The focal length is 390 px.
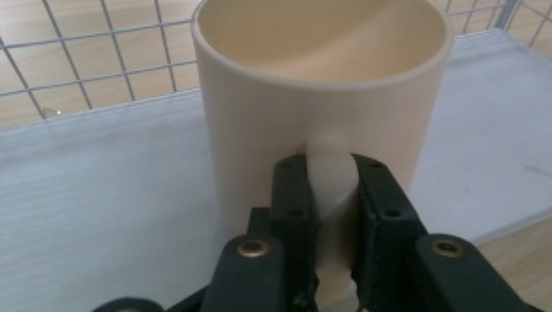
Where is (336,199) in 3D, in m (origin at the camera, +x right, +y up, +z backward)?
(0.014, -0.010, -0.087)

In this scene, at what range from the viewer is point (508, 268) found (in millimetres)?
181

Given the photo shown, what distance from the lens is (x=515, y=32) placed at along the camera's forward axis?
1.104 ft

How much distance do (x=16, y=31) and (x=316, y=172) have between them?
0.333m

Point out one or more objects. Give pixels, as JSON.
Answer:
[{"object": "cream mug", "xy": [322, 64]}]

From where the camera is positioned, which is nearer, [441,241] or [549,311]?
[441,241]

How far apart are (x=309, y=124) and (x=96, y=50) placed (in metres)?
0.261

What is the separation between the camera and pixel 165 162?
8.00 inches

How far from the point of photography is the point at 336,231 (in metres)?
0.088

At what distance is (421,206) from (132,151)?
15.2 centimetres

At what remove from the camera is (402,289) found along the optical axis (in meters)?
0.078

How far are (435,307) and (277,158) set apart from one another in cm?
6.3

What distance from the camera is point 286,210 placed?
78 millimetres

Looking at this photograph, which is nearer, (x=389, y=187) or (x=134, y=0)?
(x=389, y=187)

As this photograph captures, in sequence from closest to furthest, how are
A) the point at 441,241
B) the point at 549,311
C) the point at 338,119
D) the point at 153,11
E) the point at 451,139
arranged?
the point at 441,241 → the point at 338,119 → the point at 549,311 → the point at 451,139 → the point at 153,11

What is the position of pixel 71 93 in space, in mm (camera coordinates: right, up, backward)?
(-135, 42, -261)

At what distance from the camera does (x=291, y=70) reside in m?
0.189

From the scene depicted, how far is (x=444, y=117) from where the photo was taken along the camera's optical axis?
9.17 inches
